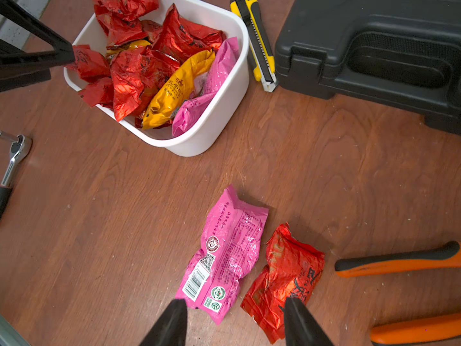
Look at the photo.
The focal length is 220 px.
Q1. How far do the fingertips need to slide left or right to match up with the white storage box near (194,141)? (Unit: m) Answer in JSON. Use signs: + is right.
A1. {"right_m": -0.048}

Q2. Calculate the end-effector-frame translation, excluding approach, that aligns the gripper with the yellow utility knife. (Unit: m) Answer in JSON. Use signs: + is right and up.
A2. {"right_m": 0.026, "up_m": 0.126}

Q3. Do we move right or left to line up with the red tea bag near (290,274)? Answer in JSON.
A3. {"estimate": "right"}

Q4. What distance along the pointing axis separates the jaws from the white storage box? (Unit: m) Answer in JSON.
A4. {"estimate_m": 0.167}

